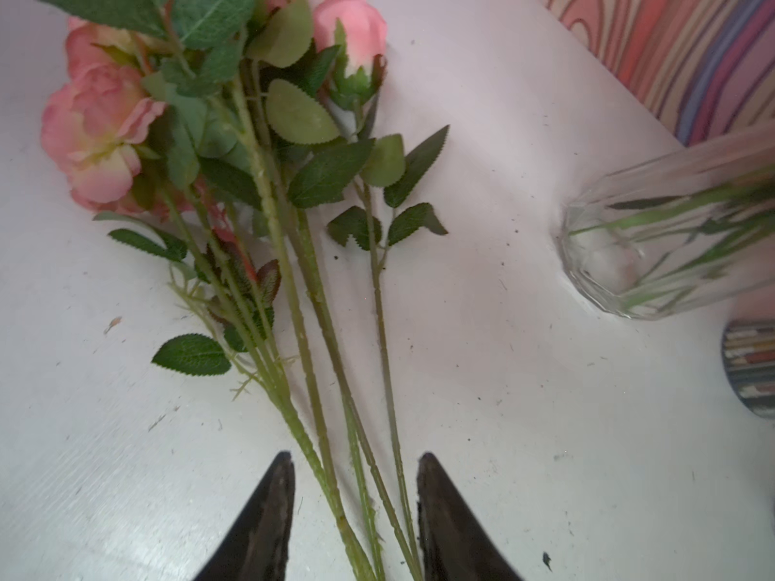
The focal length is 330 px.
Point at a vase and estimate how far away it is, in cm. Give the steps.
Pixel: (694, 226)
Edges: (677, 151), (724, 297)
Apparent size = √((724 − 677)² + (297 − 151)²) = 153 px
True size ≈ 9.3 cm
Depth = focal length × true size / apparent size = 330 × 9.3 / 153 = 20.1 cm
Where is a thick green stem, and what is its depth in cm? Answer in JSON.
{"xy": [368, 198], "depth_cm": 22.1}
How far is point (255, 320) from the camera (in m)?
0.187
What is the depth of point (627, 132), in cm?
33.3
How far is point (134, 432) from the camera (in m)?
0.173
